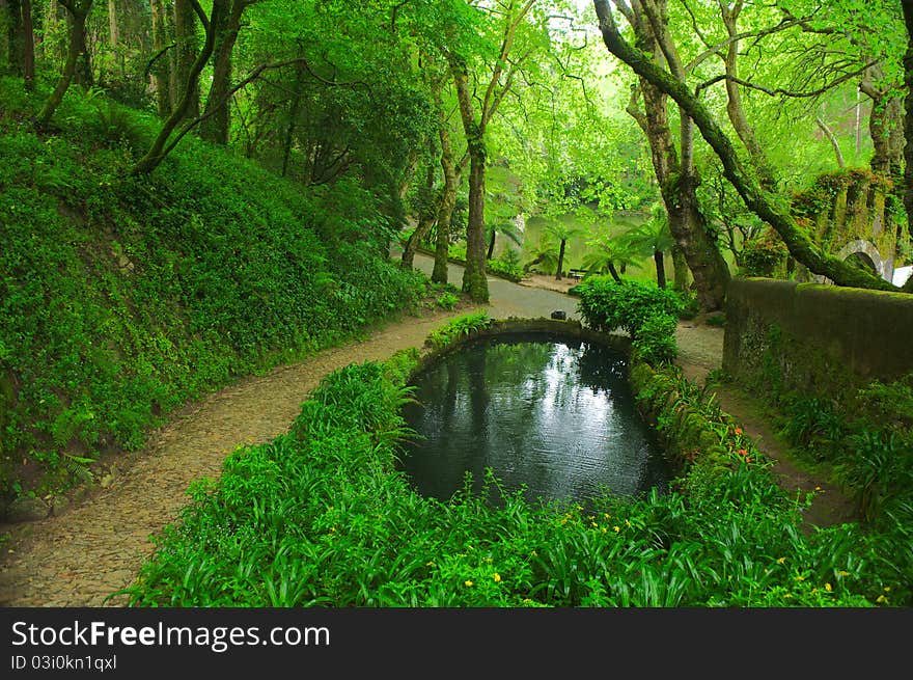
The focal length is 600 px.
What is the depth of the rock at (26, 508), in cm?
414.1
